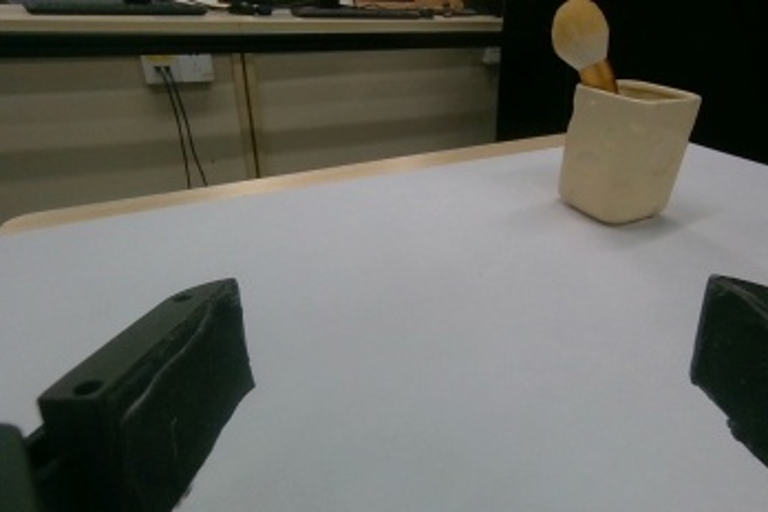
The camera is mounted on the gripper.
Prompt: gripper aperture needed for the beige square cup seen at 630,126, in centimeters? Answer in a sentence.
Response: The span of the beige square cup seen at 630,126 from edge to edge is 9.6 centimeters.

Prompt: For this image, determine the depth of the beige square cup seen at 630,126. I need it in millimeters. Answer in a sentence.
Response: The beige square cup seen at 630,126 has a depth from the camera of 377 millimeters.

